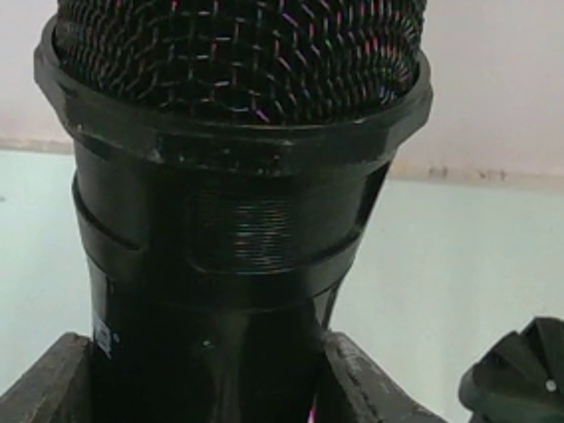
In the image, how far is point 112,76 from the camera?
3.85 inches

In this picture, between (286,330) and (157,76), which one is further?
(286,330)

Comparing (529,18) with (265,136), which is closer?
(265,136)

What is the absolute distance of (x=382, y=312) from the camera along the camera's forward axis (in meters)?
0.68

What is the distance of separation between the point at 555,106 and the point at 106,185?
667mm

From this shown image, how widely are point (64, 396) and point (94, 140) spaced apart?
0.03 meters

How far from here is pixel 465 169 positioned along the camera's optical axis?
2.576 feet

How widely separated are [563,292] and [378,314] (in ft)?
0.48

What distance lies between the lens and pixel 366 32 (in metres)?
0.10

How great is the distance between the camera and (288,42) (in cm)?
9.6

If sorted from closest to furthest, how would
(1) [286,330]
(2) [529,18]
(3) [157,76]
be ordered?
(3) [157,76], (1) [286,330], (2) [529,18]

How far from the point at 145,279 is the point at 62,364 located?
0.02 m

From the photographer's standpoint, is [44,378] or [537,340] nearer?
[44,378]

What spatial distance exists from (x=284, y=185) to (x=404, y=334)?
577 mm

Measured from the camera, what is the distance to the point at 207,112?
97mm

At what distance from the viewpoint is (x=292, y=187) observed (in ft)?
0.34

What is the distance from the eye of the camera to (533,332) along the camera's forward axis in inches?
14.77

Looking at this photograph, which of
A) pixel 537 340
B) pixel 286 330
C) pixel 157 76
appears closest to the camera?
pixel 157 76

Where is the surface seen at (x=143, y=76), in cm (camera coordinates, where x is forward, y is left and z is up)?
(9.7, 1.6, 1.5)

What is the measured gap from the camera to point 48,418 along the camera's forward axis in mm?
100

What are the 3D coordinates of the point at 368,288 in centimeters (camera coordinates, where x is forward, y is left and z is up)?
(69.2, -6.8, -6.3)

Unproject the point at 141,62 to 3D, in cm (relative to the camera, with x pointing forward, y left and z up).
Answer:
(9.7, 1.6, 1.7)
